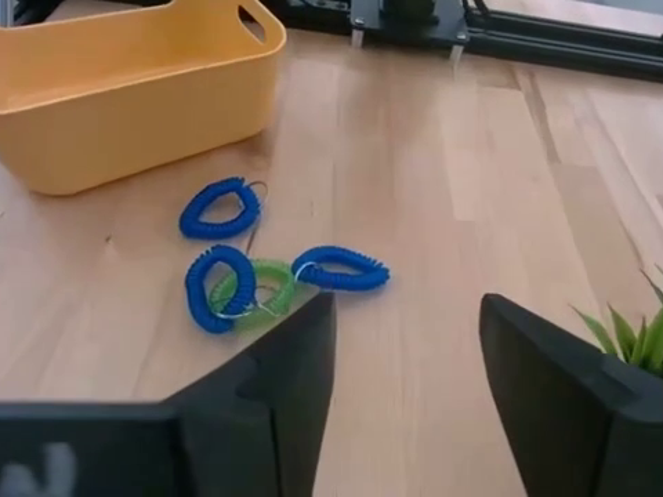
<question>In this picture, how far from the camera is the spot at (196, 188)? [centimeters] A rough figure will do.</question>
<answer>33</answer>
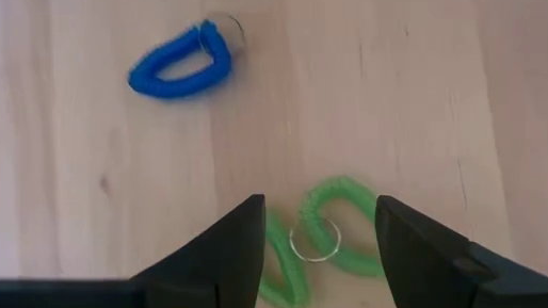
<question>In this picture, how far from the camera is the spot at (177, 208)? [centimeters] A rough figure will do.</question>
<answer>19</answer>
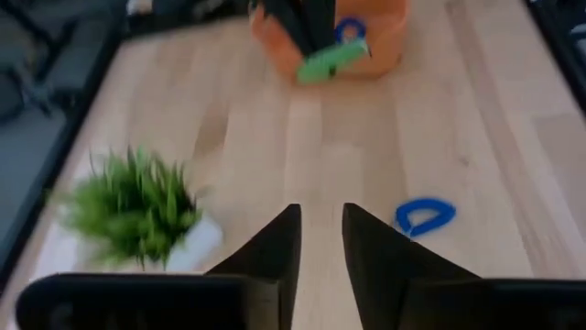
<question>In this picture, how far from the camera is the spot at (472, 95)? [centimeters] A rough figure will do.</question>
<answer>35</answer>
